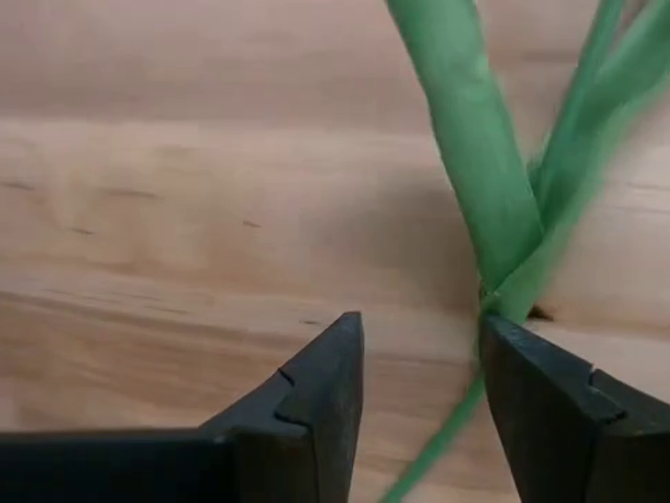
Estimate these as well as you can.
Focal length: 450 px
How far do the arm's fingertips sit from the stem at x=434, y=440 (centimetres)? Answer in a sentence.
That's about 3.8cm.
